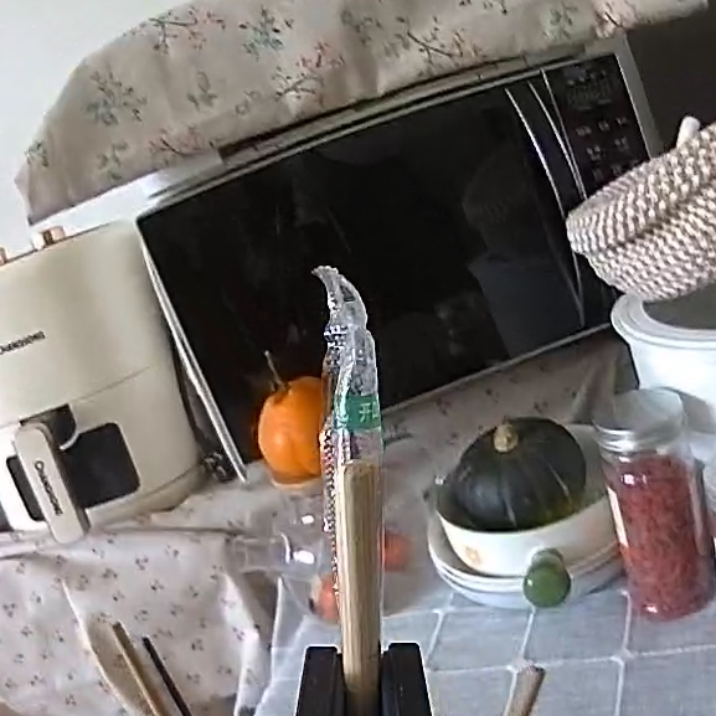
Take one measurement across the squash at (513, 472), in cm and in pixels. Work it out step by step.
Real size ≈ 8.0 cm
Endpoints: (507, 421), (521, 528)
Apparent size = sqrt((521 - 507)^2 + (528 - 421)^2) = 108 px
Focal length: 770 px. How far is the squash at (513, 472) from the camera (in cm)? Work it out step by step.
Depth = focal length * real size / apparent size = 770 * 8.0 / 108 = 57.0 cm
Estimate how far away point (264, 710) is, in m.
0.556
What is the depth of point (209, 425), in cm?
77.4
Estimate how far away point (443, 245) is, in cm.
63.2
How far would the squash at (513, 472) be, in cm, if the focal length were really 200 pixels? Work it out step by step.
Depth = focal length * real size / apparent size = 200 * 8.0 / 108 = 14.8 cm
